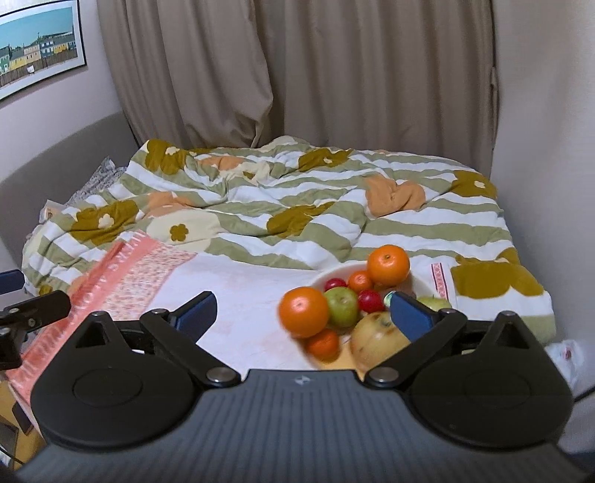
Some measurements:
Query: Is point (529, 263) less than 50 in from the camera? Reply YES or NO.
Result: YES
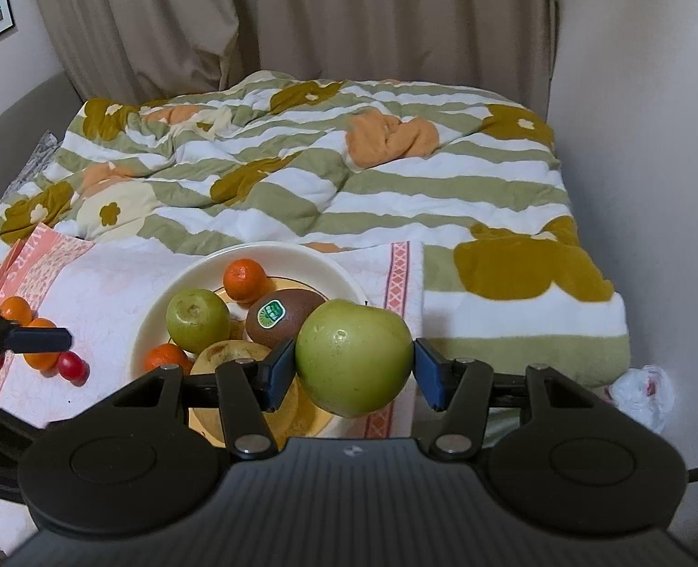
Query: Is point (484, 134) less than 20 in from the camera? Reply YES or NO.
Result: NO
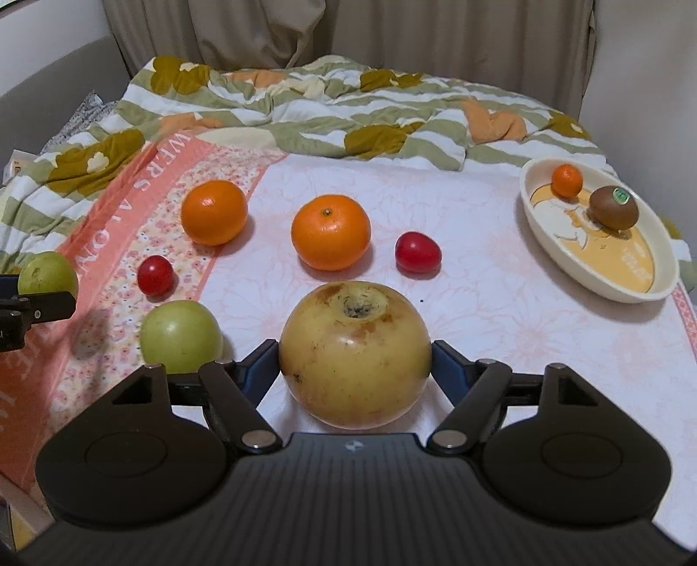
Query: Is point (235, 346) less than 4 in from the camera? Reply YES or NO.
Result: NO
